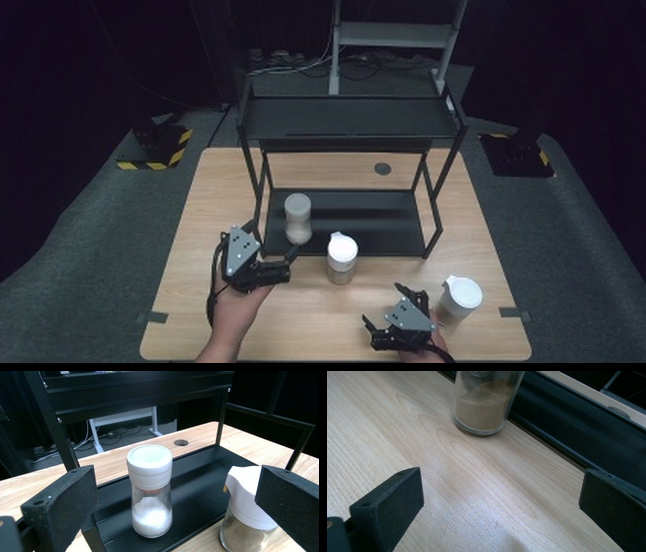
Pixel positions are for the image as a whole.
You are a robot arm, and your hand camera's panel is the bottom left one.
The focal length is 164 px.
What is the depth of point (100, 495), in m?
0.34
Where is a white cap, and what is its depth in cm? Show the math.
Position in the image: (150, 467)
Opposite edges: (128, 467), (171, 467)
Apparent span = 171 - 128 = 43 px
Real span: about 5.1 cm
Depth = focal length * real span / apparent span = 164 * 5.1 / 43 = 19.5 cm
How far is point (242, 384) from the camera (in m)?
0.86
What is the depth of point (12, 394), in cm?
146.3
